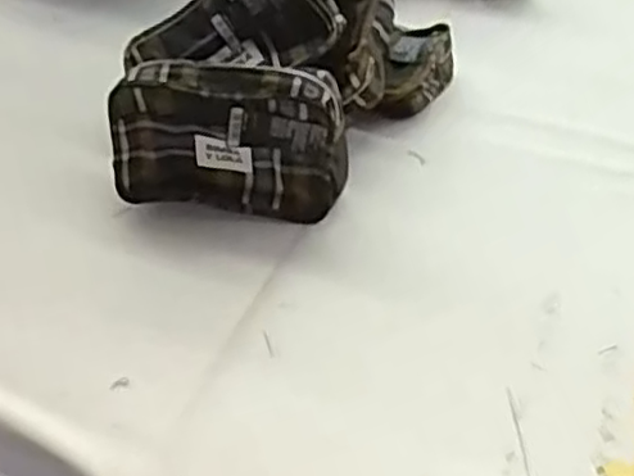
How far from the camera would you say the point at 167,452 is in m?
0.57

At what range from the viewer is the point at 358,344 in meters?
0.65

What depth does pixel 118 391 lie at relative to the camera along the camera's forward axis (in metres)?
0.61

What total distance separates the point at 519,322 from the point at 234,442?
245mm

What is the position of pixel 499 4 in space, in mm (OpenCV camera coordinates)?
(228, -292, 1058)

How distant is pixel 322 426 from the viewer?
597mm

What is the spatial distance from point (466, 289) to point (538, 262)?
7.0 cm

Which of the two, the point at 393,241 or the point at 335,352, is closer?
the point at 335,352

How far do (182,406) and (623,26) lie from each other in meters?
0.79

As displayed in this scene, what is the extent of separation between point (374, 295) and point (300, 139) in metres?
0.14

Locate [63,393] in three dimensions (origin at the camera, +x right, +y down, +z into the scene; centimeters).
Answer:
(-18.4, 11.3, 59.8)

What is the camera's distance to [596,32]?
1067 millimetres

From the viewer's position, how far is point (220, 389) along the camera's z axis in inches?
24.40

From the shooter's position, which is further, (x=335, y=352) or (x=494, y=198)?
(x=494, y=198)

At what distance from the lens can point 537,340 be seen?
660 millimetres

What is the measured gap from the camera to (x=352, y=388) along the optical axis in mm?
623

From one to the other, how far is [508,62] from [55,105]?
53.2 cm

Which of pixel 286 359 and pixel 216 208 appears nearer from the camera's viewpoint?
pixel 286 359

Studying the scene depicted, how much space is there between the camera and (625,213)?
2.468 ft

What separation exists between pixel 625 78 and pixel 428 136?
1.106 feet

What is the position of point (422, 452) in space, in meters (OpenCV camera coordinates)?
(0.074, 0.150, 0.584)
